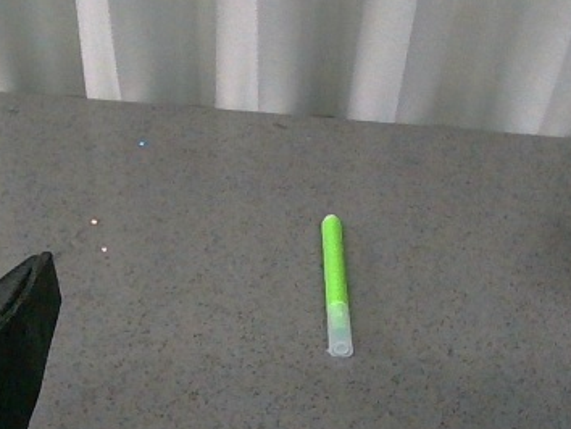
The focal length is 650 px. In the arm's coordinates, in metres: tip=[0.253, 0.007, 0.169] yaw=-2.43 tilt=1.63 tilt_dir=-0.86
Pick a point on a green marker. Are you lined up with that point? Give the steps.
Green marker: at (337, 305)
Going straight down, the gripper lands: below the picture
Error right in the picture: about 0.058 m
Error up in the picture: about 0.267 m
Picture right, in the arm's axes = (cos(yaw), sin(yaw)) = (cos(-2.43), sin(-2.43)) = (-0.757, -0.653)
Picture up, in the arm's axes = (-sin(yaw), cos(yaw)) = (0.653, -0.757)
Move = error right * picture right + error up * picture up = 0.058 * (-0.757, -0.653) + 0.267 * (0.653, -0.757) = (0.130, -0.240) m
New position = tip + move = (0.253, 0.007) + (0.130, -0.240) = (0.383, -0.233) m
Length of the move = sqrt(0.130^2 + (-0.240)^2) = 0.273 m
Lined up (within 0.02 m)? 0.273 >= 0.02, so no
